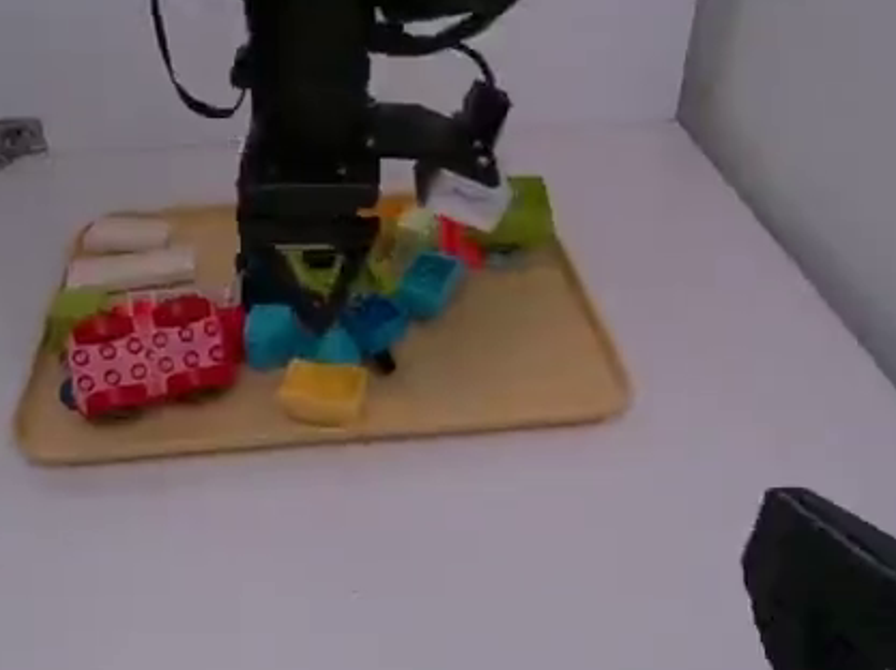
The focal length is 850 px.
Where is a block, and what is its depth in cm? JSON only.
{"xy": [316, 394], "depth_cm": 49.9}
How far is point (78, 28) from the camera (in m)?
0.769
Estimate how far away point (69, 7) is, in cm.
75.7
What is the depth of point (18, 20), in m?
0.762
